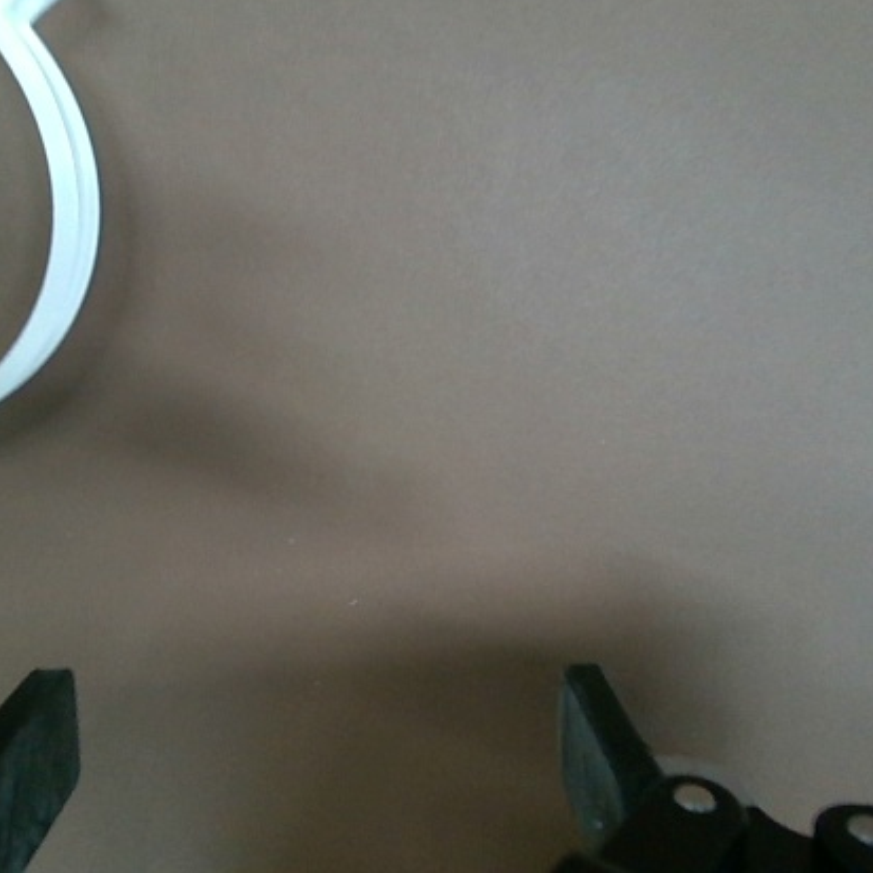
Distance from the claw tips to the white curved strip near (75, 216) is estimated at 6.1 inches.
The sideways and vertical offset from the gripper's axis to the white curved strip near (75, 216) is 3.1 inches to the left and 4.0 inches up.
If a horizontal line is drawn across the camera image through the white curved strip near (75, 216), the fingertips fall below it.
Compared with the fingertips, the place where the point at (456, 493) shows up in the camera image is higher.
